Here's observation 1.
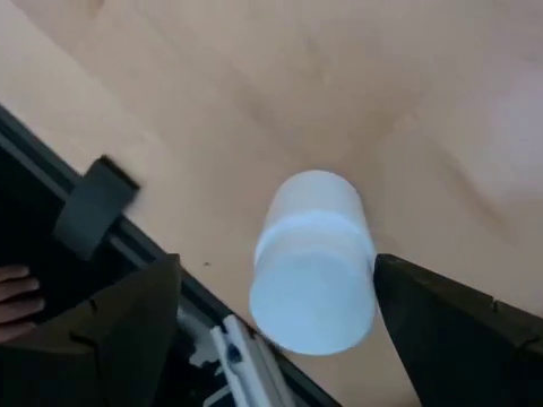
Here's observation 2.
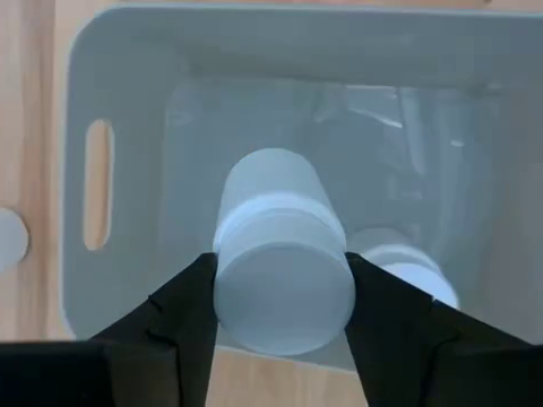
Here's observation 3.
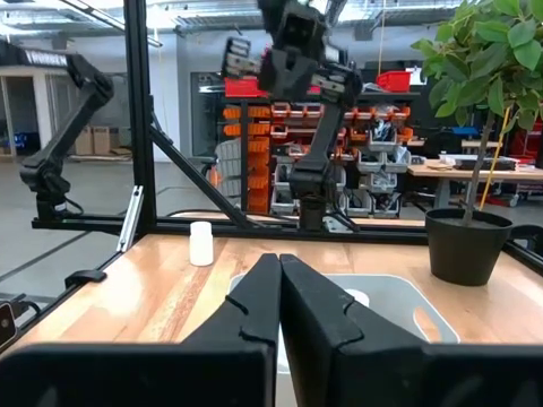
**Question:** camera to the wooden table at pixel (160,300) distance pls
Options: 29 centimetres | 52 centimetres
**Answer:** 52 centimetres

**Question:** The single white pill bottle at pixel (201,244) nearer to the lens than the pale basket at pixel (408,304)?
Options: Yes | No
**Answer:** No

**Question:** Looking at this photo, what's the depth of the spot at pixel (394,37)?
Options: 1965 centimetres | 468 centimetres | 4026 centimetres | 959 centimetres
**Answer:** 468 centimetres

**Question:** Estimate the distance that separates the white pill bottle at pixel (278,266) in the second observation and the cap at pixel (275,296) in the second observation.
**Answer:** 1 centimetre.

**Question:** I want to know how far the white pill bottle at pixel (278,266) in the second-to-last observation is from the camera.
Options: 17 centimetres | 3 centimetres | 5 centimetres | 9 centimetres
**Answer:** 9 centimetres

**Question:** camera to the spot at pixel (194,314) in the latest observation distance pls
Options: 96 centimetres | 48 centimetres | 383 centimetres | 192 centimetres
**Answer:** 48 centimetres

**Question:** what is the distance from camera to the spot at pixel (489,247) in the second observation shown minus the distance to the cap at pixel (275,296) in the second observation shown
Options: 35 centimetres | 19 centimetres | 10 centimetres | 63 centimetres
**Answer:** 10 centimetres

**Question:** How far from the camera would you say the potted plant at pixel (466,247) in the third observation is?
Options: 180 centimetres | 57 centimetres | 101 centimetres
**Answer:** 57 centimetres

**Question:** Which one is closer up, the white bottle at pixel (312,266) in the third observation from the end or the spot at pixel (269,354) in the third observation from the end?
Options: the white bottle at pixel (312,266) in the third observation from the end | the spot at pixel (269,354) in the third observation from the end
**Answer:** the white bottle at pixel (312,266) in the third observation from the end

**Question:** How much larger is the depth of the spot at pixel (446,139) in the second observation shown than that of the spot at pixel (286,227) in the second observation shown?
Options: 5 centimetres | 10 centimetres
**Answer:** 10 centimetres

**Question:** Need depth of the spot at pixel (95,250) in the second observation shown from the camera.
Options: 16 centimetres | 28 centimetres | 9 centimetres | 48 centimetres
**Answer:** 16 centimetres

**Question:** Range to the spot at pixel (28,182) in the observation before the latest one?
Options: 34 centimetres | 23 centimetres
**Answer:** 23 centimetres

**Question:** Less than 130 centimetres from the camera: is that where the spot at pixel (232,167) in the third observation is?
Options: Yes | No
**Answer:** No

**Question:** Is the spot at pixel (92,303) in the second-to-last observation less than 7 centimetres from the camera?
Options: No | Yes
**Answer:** No

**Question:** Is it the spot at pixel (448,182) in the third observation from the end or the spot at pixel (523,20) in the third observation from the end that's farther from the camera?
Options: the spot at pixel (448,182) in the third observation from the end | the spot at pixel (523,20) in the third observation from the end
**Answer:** the spot at pixel (448,182) in the third observation from the end

